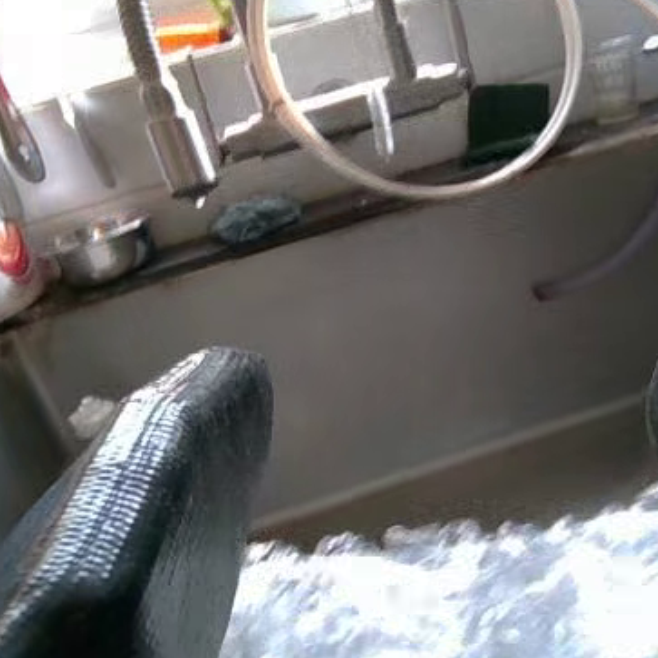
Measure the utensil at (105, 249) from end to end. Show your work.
True size ≈ 6.6 cm
Endpoints: (60, 268), (149, 232)
Size in the image = sqrt((149 - 60)^2 + (268 - 232)^2) = 96 px
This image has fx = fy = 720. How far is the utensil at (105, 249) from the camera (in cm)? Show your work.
Depth = focal length * true size / size in the image = 720 * 6.6 / 96 = 49.5 cm
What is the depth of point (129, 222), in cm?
52.7
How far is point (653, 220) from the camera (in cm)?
56.7
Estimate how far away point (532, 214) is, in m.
0.55
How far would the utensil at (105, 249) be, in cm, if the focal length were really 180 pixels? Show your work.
Depth = focal length * true size / size in the image = 180 * 6.6 / 96 = 12.4 cm
